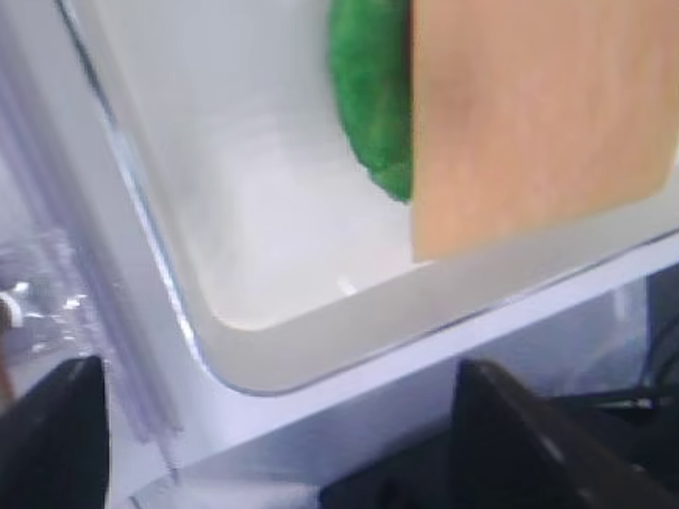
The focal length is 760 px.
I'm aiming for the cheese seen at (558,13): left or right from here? right
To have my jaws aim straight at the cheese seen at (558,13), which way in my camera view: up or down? up
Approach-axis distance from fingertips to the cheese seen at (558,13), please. approx. 9.1 cm
